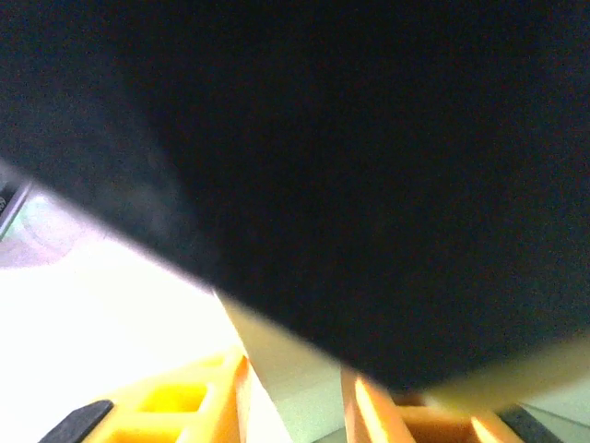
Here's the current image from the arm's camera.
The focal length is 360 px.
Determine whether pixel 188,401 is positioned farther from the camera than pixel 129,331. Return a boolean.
False

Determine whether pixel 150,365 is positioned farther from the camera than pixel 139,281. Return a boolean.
False

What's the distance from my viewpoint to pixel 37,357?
About 17.6 cm.

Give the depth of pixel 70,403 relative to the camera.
About 15.6 cm.

